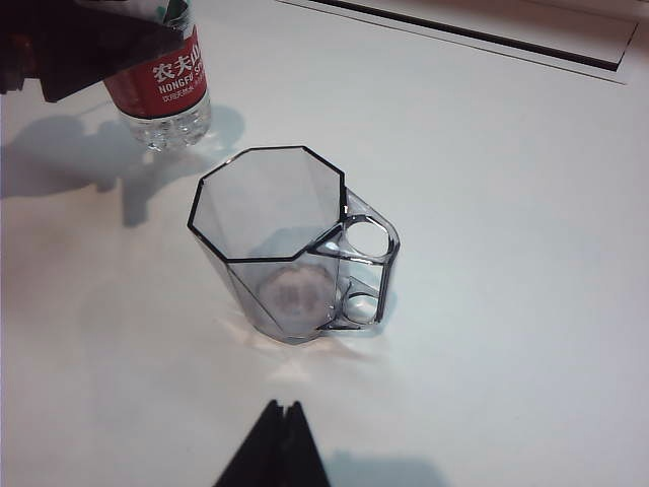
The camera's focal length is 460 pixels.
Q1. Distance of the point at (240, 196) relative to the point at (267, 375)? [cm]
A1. approximately 10.9 centimeters

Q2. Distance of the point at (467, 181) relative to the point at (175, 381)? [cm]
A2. approximately 25.5 centimeters

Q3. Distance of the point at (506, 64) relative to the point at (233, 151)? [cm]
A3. approximately 27.6 centimeters

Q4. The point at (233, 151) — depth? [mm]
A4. approximately 404 millimeters

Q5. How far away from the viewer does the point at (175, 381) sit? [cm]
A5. approximately 28.1 centimeters

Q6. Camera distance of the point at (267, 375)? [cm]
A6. approximately 27.9 centimeters

